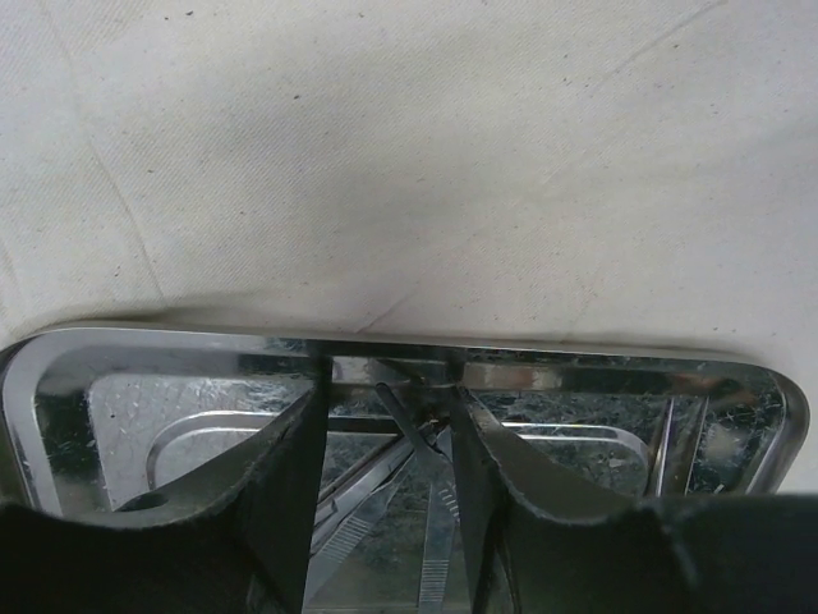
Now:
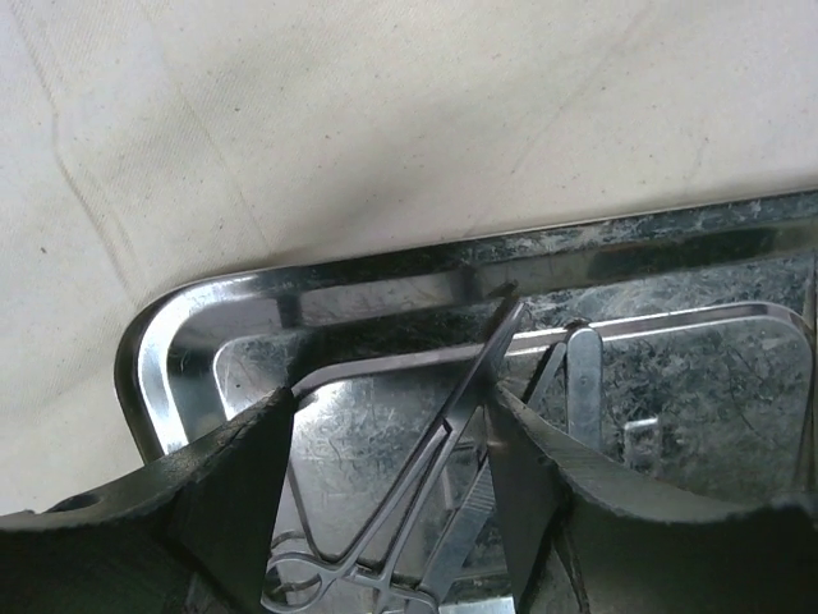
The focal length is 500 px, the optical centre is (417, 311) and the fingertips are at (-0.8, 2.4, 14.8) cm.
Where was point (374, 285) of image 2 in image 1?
[268, 354]
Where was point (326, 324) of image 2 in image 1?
[214, 377]
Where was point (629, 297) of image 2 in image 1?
[504, 404]
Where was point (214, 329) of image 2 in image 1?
[94, 363]
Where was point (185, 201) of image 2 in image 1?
[82, 242]
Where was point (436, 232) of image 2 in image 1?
[334, 321]
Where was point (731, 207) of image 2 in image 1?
[606, 356]
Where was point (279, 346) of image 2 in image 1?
[161, 387]
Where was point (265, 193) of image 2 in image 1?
[169, 252]
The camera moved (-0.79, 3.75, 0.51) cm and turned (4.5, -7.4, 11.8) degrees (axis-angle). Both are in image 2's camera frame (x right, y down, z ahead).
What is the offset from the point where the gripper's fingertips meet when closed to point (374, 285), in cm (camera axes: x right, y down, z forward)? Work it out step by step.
In image 1: (268, 354)
Lens distortion: small
Corrected for the turn = (268, 354) rotated by (-4.5, 7.4, -11.8) degrees = (350, 415)
Disparity in y = 415 - 285 = 130 px
Pixels from centre = 415 - 311 = 104 px
Depth = (focal length × move down - pixels from centre × move ahead) / disparity = (500 × 3.75 - 104 × 0.51) / 130 = (1875 - 53.04) / 130 = 1821.96 / 130 = 14.0 cm
Right of the camera = (x - centre x) × depth / focal length = (374 - 417) × 14.0 / 500 = -1.2 cm
Down from the camera = (y - centre y) × depth / focal length = (285 - 311) × 14.0 / 500 = -0.7 cm
From the fingertips = (right, down, depth) - fingertips = (-1.2, -0.7, 14.0) - (-0.8, 2.4, 14.8) = (-0.4, -3.1, -0.8) cm
Between the fingers? no
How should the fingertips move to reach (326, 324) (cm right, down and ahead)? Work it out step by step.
In image 1: (214, 377)
Lens distortion: small
Corrected for the turn = (214, 377) rotated by (-4.5, 7.4, -11.8) degrees = (304, 447)
Disparity in y = 447 - 324 = 123 px
Pixels from centre = 447 - 311 = 136 px
Depth = (focal length × move down - pixels from centre × move ahead) / disparity = (500 × 3.75 - 136 × 0.51) / 123 = (1875 - 69.36) / 123 = 1805.64 / 123 = 14.7 cm
Right of the camera = (x - centre x) × depth / focal length = (326 - 417) × 14.7 / 500 = -2.7 cm
Down from the camera = (y - centre y) × depth / focal length = (324 - 311) × 14.7 / 500 = 0.4 cm
From the fingertips = (right, down, depth) - fingertips = (-2.7, 0.4, 14.7) - (-0.8, 2.4, 14.8) = (-1.9, -2.0, -0.1) cm
Between the fingers? maybe
